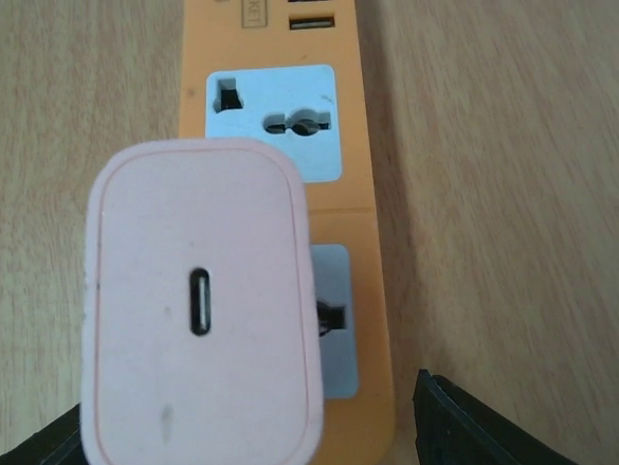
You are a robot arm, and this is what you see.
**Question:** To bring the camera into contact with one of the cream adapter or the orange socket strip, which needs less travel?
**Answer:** The cream adapter.

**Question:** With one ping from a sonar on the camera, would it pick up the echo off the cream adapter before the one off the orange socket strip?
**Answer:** Yes.

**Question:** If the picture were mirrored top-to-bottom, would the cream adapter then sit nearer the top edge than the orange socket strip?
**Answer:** Yes.

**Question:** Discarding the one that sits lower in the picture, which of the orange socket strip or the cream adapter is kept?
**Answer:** The orange socket strip.

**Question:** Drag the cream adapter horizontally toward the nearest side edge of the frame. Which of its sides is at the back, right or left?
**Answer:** Right.

